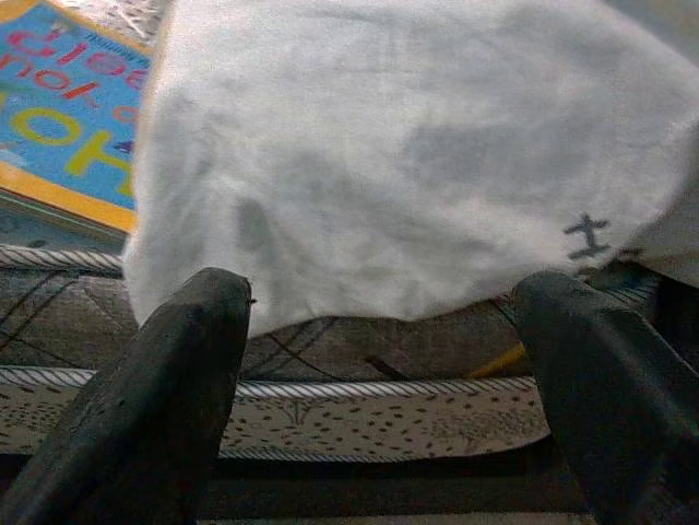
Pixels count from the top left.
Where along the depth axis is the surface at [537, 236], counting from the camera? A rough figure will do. Around 7 in
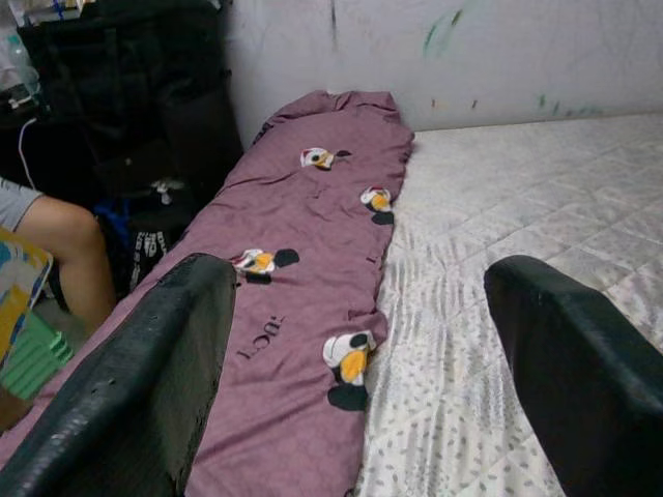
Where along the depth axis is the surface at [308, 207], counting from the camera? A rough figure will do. Around 37 in
